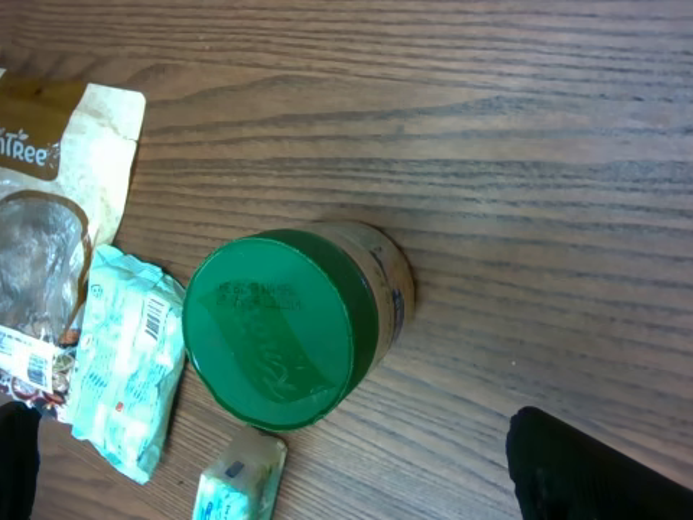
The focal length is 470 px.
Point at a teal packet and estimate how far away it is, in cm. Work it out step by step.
Position in the image: (130, 351)
Opposite edges: (111, 463), (146, 263)
Span in pixels = √((146 - 111)² + (463 - 263)²) = 203 px
Physical span ≈ 12.6 cm
Distance = focal length × physical span / span in pixels = 470 × 12.6 / 203 = 29.2 cm
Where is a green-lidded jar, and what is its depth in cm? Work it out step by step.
Position in the image: (299, 304)
Opposite edges: (227, 245), (362, 379)
Span in pixels = √((362 - 227)² + (379 - 245)²) = 190 px
Physical span ≈ 6.1 cm
Distance = focal length × physical span / span in pixels = 470 × 6.1 / 190 = 15.1 cm
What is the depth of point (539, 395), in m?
0.195
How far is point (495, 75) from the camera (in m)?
0.187
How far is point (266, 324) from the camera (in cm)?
15.3
